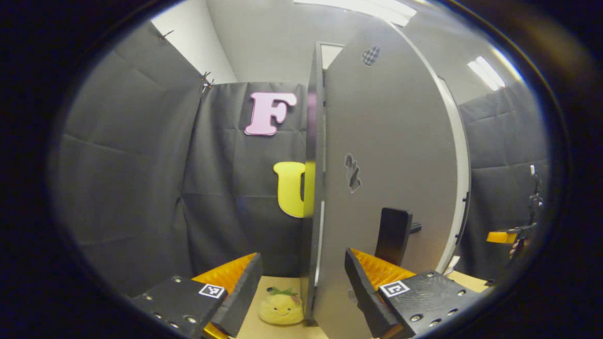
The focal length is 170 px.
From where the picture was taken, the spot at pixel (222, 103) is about 89.2 centimetres away.
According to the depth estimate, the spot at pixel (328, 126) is 34.6 centimetres from the camera.
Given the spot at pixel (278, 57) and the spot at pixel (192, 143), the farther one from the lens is the spot at pixel (278, 57).
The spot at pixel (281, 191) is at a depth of 86.3 centimetres.
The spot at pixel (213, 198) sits 79.8 centimetres from the camera.
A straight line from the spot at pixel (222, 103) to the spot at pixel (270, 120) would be 36.2 centimetres long.
